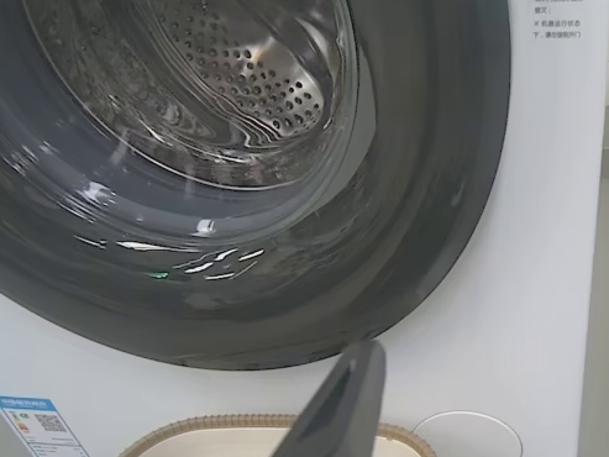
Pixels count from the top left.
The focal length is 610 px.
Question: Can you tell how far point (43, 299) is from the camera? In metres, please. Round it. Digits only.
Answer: 0.52

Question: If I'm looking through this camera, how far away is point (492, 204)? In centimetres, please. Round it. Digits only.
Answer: 40

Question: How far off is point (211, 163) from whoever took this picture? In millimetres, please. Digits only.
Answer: 549

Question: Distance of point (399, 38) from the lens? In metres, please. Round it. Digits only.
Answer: 0.34

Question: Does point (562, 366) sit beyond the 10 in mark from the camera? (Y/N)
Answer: Y

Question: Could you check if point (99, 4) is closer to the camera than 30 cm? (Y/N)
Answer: N

